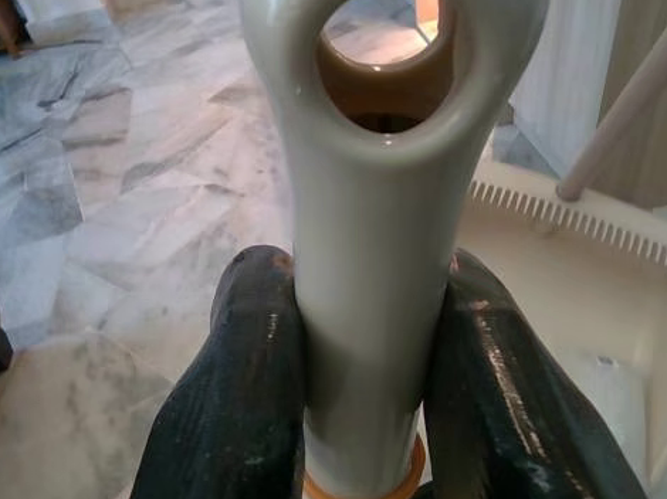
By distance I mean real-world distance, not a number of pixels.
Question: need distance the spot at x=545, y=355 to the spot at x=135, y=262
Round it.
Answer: 1.19 m.

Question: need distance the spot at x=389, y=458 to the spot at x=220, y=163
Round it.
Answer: 1.34 m.

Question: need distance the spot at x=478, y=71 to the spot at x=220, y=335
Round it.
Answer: 0.04 m.

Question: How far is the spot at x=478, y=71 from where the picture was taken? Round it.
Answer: 0.06 m.

